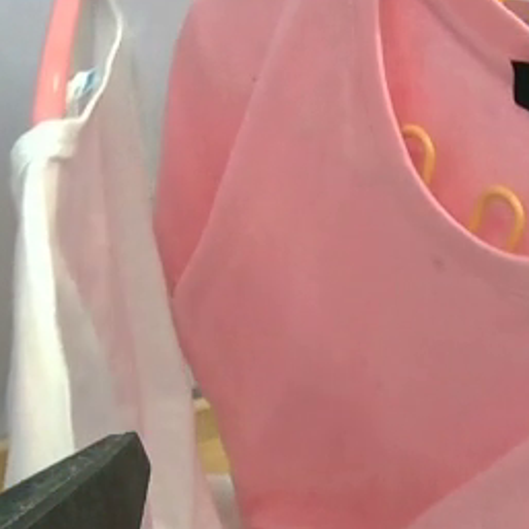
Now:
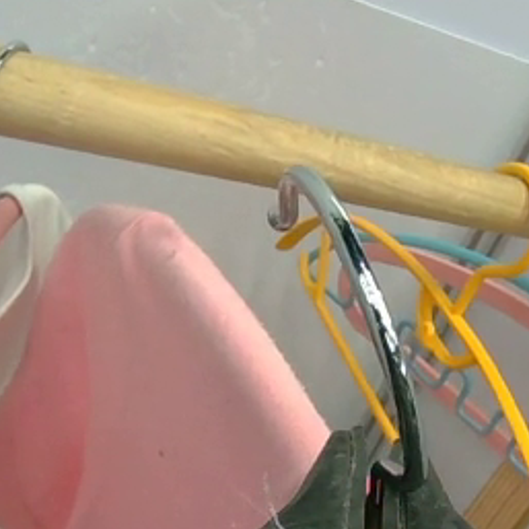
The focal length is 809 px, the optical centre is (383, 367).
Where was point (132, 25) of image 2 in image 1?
out of view
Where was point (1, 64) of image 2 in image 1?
out of view
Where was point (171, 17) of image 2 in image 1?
out of view
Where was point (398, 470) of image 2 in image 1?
on the gripper
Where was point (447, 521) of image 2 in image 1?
on the gripper
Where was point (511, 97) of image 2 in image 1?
out of view
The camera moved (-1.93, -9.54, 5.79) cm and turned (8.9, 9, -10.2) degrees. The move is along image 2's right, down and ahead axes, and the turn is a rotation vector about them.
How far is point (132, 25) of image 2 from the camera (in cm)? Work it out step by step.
Match in image 1: out of view, so can't triangulate
Estimated depth ~ 49.8 cm
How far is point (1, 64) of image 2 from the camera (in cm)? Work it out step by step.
Match in image 1: out of view, so can't triangulate
Estimated depth ~ 24.9 cm
